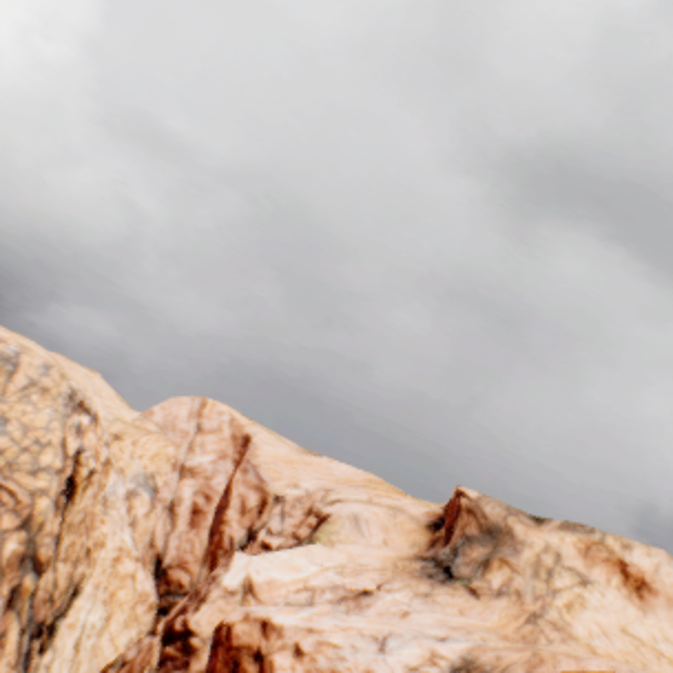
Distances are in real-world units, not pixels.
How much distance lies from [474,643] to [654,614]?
12.8 meters

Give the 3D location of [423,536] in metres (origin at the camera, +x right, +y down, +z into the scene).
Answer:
(5.26, 11.45, 39.86)

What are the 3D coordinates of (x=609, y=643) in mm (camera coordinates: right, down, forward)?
(11805, 13227, 28679)

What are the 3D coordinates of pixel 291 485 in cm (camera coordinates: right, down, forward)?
(-225, 908, 4377)

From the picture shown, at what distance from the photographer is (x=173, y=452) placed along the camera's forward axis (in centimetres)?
5021

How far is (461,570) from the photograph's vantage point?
35.2 meters

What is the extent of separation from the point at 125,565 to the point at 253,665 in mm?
18000

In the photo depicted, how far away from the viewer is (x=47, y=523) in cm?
3324

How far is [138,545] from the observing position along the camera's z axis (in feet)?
152

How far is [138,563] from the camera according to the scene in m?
43.4

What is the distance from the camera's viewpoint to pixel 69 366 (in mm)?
54680

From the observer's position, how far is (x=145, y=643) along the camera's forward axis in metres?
34.7

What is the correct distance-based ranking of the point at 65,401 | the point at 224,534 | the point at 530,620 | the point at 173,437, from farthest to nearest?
1. the point at 173,437
2. the point at 224,534
3. the point at 65,401
4. the point at 530,620

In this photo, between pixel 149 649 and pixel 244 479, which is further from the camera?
pixel 244 479

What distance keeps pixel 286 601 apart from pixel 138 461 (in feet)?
65.8

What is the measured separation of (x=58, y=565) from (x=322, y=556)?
473 inches

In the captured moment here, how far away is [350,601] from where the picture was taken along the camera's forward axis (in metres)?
33.2

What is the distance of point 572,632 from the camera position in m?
29.0

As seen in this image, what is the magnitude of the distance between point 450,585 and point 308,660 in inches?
432

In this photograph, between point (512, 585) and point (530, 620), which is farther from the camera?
point (512, 585)

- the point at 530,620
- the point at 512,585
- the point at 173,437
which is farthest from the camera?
the point at 173,437

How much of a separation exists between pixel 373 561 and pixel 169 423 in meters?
20.8

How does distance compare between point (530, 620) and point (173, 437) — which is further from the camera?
point (173, 437)
